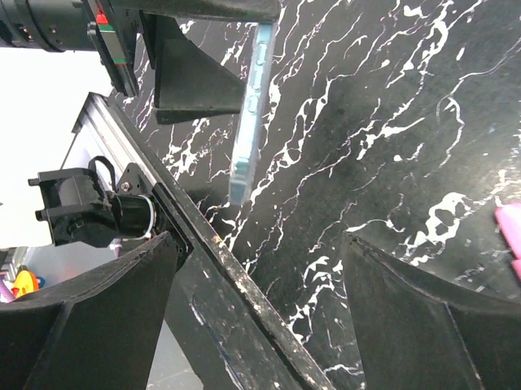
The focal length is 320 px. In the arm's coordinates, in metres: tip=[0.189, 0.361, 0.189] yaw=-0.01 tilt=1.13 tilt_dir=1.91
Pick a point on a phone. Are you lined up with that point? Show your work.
Phone: at (245, 156)
Spot straight below the gripper: (371, 244)
Gap right in the picture ≈ 0.002 m
Gap up in the picture ≈ 0.038 m
Picture right, in the arm's axes = (cos(yaw), sin(yaw)) = (cos(-0.01), sin(-0.01)) = (1.000, -0.010)
Picture up, in the arm's axes = (-sin(yaw), cos(yaw)) = (0.010, 1.000)
Move = gap right × picture right + gap up × picture up = 0.002 × (1.000, -0.010) + 0.038 × (0.010, 1.000) = (0.002, 0.038) m
Goal = tip + move = (0.189, 0.361) + (0.002, 0.038) = (0.191, 0.399) m
Distance to move = √(0.002² + 0.038²) = 0.038 m
Lined up (within 0.02 m)? 0.038 ≥ 0.02, so no
